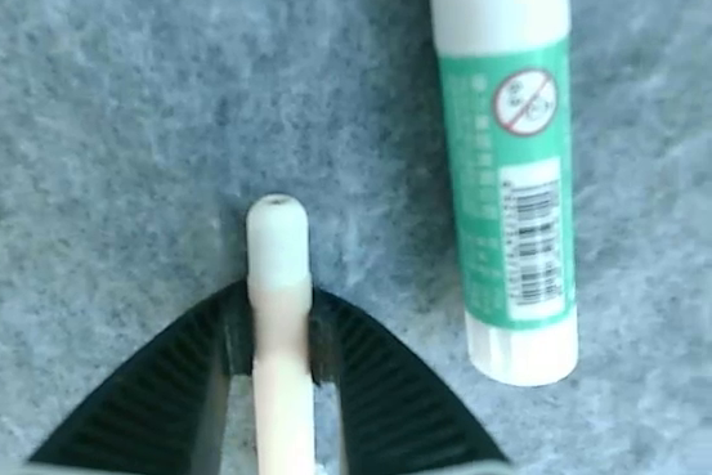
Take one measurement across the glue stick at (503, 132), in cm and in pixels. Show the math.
Real size ≈ 1.8 cm
Edge pixels: (447, 134), (569, 130)
Apparent size = √((569 − 447)² + (134 − 130)²) = 122 px
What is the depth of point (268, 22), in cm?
9.6
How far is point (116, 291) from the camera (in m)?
0.115
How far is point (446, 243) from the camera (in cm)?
11.2
